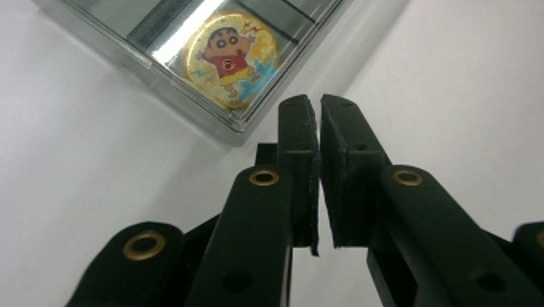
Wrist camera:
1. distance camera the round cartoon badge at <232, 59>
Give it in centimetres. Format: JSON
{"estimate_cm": 15.5}
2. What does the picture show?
A black gripper is over a white surface, near a clear plastic case with a round yellow cartoon badge.
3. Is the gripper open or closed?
Nearly closed
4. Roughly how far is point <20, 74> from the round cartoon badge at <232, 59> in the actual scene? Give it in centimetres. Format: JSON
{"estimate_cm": 9.5}
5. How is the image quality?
Slightly soft and grainy
